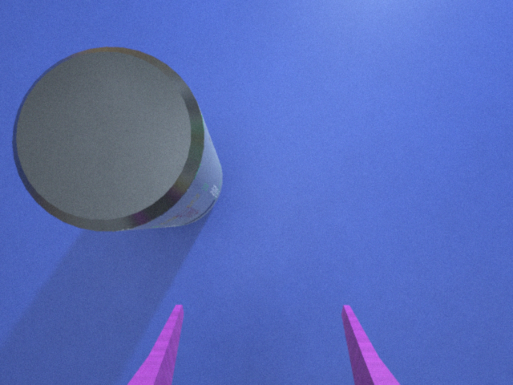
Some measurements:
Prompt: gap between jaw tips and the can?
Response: It measures 3.2 inches.

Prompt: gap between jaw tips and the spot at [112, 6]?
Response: It measures 9.4 inches.

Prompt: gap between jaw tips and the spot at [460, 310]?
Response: It measures 7.1 inches.

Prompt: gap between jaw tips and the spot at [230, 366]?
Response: It measures 4.8 inches.

